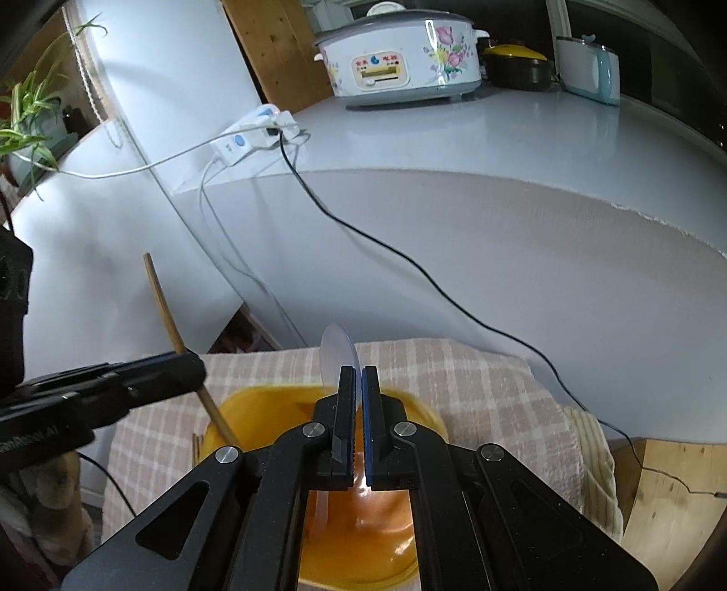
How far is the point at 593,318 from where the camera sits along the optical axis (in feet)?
0.638

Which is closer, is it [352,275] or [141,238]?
[352,275]

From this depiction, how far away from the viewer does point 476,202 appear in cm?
18.6

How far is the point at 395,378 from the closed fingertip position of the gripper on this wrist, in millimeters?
167

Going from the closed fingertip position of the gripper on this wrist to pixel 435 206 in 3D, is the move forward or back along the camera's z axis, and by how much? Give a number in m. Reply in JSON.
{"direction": "forward", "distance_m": 0.078}

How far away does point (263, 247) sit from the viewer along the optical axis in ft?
1.298

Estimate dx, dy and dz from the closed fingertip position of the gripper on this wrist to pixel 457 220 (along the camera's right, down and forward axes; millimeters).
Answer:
(78, -101, 78)

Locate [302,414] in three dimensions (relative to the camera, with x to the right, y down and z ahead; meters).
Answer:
(-0.038, 0.078, 0.179)

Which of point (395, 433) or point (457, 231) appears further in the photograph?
point (457, 231)

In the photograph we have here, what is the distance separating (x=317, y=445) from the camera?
7.2 centimetres

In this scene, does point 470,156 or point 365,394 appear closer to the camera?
point 365,394

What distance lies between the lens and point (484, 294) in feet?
0.818

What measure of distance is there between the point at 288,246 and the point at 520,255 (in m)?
0.278

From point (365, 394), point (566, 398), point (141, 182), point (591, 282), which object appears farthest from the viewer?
point (141, 182)

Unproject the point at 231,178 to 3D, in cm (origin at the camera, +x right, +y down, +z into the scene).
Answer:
(-16.6, -16.0, 31.2)

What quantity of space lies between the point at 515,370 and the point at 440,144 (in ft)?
0.799

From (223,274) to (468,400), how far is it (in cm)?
53.2

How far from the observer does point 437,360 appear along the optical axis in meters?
0.286

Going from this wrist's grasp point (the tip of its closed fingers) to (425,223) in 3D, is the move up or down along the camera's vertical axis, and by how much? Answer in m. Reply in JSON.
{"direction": "up", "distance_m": 0.102}

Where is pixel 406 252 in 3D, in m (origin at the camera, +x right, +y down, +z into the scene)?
(0.045, -0.047, 0.259)

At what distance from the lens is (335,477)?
64 mm

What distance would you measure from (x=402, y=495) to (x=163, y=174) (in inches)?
23.00

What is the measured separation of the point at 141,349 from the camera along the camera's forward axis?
1.363 ft

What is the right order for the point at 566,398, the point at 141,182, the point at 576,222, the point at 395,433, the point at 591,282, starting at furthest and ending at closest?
the point at 141,182 → the point at 566,398 → the point at 591,282 → the point at 576,222 → the point at 395,433

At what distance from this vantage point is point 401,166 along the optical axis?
198mm

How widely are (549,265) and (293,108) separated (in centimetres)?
65.3

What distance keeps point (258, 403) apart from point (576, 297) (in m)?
0.267
